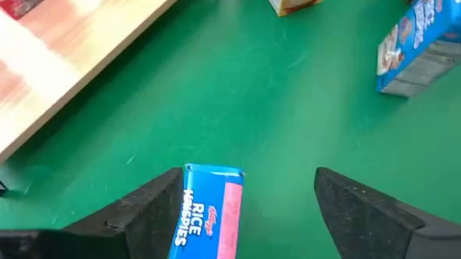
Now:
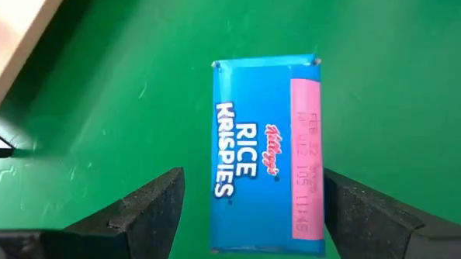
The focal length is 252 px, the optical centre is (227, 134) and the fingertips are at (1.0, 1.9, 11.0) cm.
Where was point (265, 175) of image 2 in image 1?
[205, 235]
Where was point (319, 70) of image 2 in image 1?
[243, 179]
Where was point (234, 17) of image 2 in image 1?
[209, 117]
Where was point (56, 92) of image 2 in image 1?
[58, 148]
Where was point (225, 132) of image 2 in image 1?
[186, 207]
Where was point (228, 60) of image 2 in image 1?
[195, 164]
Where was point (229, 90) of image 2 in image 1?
[192, 183]
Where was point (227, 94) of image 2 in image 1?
[191, 184]
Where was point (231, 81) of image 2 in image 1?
[194, 178]
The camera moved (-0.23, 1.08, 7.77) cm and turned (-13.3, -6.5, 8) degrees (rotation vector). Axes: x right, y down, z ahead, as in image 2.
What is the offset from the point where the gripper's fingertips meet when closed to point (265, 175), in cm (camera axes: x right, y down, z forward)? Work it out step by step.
Match in image 1: (205, 235)
Lens distortion: small
With the camera's turn undone = (205, 235) rotated by (13.3, 6.5, -8) degrees = (244, 172)
Shift in x = 244 - 265 = -21 px
Pixels from centre = 244 - 227 = 17 px
Depth = (focal length * move right - pixels from centre * move ahead) / shift = (252 * (-0.23) - 17 * 7.77) / (-21) = (-57.96 - 132.09) / (-21) = -190.05 / (-21) = 9.1 cm
Right of the camera = (x - centre x) * depth / focal length = (265 - 227) * 9.1 / 252 = 1.4 cm
Down from the camera = (y - centre y) * depth / focal length = (175 - 134) * 9.1 / 252 = 1.5 cm
From the fingertips = (right, down, depth) - fingertips = (1.4, 1.5, 9.1) - (1.0, 1.9, 11.0) = (0.4, -0.4, -1.9) cm
Between the fingers? maybe
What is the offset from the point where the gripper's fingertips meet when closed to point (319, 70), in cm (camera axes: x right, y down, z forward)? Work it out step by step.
Match in image 1: (243, 179)
Lens distortion: small
With the camera's turn undone = (243, 179) rotated by (13.3, 6.5, -8) degrees = (274, 116)
Shift in y = 116 - 70 = 46 px
Pixels from centre = 116 - 134 = -18 px
Depth = (focal length * move down - pixels from centre * move ahead) / shift = (252 * 1.08 - (-18) * 7.77) / 46 = (272.16 - (-139.86)) / 46 = 412.02 / 46 = 9.0 cm
Right of the camera = (x - centre x) * depth / focal length = (319 - 227) * 9.0 / 252 = 3.3 cm
Down from the camera = (y - centre y) * depth / focal length = (70 - 134) * 9.0 / 252 = -2.3 cm
From the fingertips = (right, down, depth) - fingertips = (3.3, -2.3, 9.0) - (1.0, 1.9, 11.0) = (2.3, -4.2, -2.0) cm
Between the fingers? no
